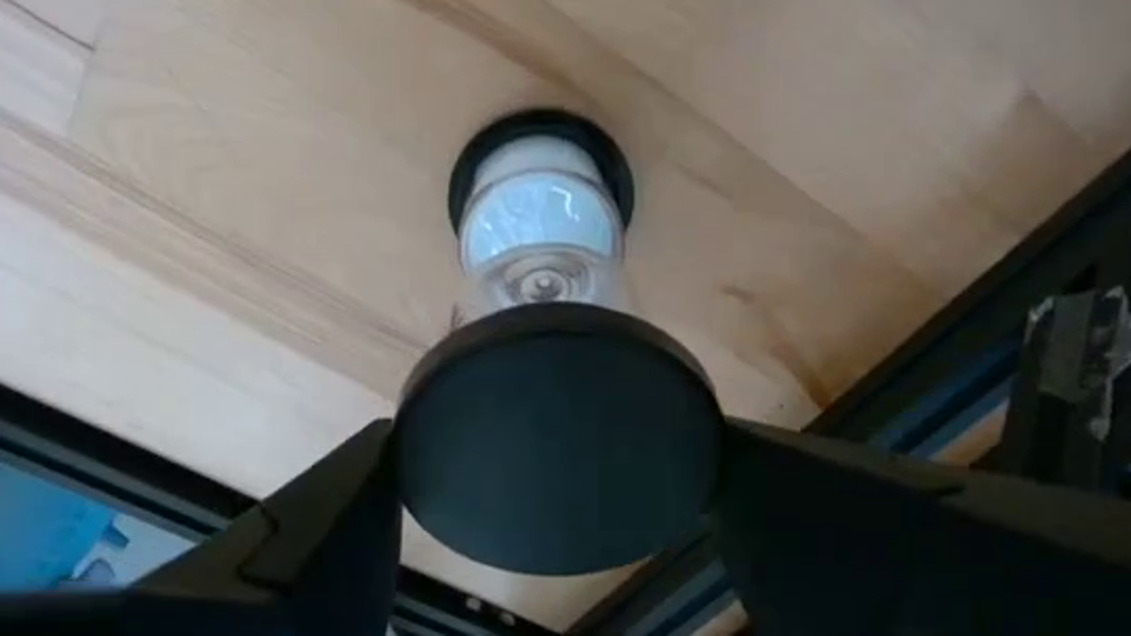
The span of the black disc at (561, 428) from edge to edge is 4.4cm.
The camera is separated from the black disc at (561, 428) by 9.0cm.
